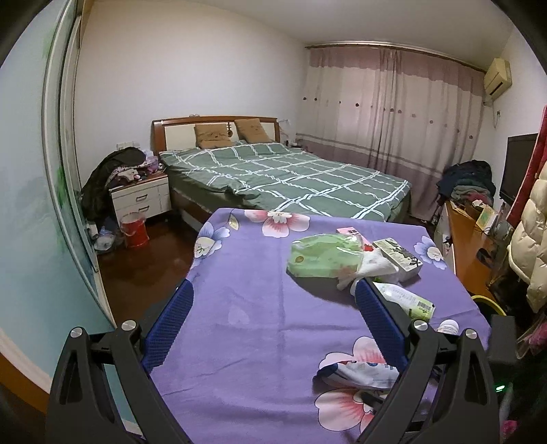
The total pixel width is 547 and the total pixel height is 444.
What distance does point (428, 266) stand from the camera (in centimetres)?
41.3

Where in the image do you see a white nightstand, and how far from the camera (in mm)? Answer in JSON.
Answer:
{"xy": [140, 198], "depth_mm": 1619}

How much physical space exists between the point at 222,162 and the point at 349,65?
263.6 centimetres

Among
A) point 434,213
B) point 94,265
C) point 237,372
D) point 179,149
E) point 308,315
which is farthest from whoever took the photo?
point 434,213

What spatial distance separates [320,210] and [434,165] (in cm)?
239.7

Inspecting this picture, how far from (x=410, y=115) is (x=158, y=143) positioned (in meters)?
3.23

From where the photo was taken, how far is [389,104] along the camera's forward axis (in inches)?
91.68

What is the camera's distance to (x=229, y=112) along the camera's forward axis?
2411mm

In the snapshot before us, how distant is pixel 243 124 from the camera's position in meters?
2.50

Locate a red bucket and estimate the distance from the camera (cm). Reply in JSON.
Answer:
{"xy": [135, 232], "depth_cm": 149.3}

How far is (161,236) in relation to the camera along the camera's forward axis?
1.74 m

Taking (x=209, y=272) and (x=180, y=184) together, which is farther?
(x=180, y=184)

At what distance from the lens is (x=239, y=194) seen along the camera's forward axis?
47.96 inches

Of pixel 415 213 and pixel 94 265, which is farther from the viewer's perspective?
pixel 415 213

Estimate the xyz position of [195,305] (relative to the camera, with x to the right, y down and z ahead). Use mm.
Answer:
(-119, 126, 297)

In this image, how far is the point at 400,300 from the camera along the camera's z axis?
26.3 cm

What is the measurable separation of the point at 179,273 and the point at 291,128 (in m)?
2.97

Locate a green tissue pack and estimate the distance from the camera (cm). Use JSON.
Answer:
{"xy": [325, 256], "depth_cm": 36.1}

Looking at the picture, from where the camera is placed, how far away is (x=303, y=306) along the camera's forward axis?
31.8 centimetres

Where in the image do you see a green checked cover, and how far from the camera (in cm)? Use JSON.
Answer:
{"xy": [280, 174], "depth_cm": 166.7}

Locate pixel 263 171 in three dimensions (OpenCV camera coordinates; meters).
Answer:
(-0.064, -0.446, 1.720)

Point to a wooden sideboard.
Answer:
[468,249]
